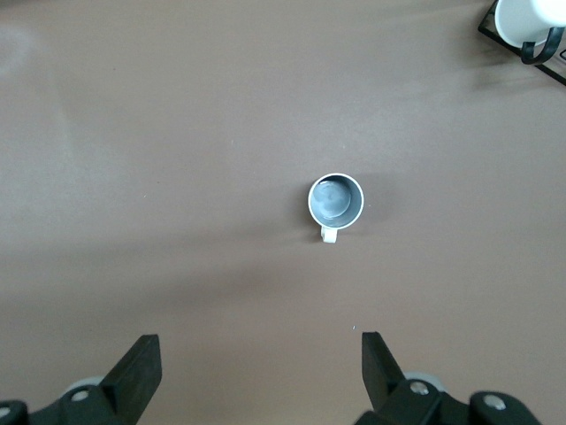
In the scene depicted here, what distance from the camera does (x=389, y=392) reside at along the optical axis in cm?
11.2

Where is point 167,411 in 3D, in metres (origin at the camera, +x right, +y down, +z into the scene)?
(-0.232, 0.388, 0.667)

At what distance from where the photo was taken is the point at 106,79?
23.66 inches

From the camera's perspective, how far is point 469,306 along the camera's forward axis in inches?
24.24

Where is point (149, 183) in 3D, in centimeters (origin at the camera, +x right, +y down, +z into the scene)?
(-24.7, -5.5, 61.9)

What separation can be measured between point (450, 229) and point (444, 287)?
105mm

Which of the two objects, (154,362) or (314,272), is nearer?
(154,362)

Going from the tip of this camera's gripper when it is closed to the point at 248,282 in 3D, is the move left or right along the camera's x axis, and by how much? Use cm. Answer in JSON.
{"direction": "left", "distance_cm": 5.6}

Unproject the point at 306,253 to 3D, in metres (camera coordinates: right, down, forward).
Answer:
(0.038, 0.072, 0.619)

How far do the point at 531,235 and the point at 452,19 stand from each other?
1.288 feet

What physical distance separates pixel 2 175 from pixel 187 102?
37.5 centimetres

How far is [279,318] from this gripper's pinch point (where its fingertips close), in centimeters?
49.0

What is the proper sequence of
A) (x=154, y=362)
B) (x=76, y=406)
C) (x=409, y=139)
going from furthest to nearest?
(x=409, y=139) → (x=154, y=362) → (x=76, y=406)

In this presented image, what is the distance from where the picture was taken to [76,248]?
2.092 feet

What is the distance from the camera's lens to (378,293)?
2.038ft

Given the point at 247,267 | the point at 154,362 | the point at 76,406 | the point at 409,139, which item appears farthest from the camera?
the point at 247,267

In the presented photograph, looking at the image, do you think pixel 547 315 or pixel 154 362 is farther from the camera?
pixel 547 315

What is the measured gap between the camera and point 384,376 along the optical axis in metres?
0.12

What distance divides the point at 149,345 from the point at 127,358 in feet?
0.04

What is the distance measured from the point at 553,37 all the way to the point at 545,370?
561 millimetres

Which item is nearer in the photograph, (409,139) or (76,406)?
(76,406)

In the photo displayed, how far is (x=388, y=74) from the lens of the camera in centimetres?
57.7

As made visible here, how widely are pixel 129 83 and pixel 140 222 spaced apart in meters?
0.25

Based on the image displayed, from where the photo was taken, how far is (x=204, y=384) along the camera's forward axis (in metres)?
0.66

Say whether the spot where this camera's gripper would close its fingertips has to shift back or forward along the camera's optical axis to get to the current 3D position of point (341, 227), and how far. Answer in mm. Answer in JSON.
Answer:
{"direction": "forward", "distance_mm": 391}

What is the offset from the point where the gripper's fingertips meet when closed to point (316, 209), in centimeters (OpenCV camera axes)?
(6.5, -6.8, 43.4)

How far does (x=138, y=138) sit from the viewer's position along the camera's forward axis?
61.0 cm
